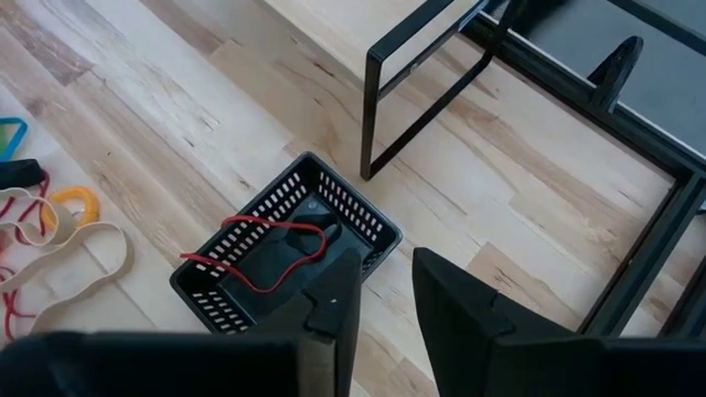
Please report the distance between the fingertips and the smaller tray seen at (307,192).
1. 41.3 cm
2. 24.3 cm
2
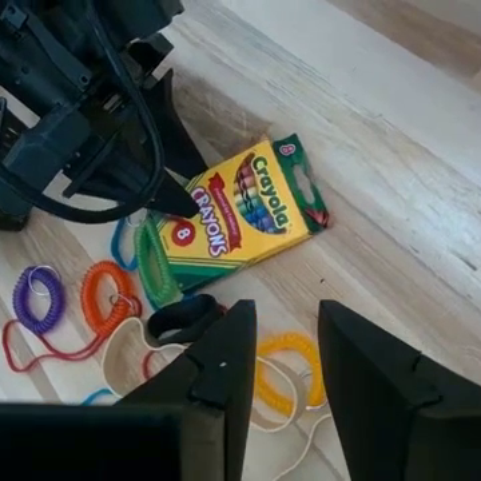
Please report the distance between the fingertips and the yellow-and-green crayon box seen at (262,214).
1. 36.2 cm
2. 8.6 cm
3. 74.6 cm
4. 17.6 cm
4
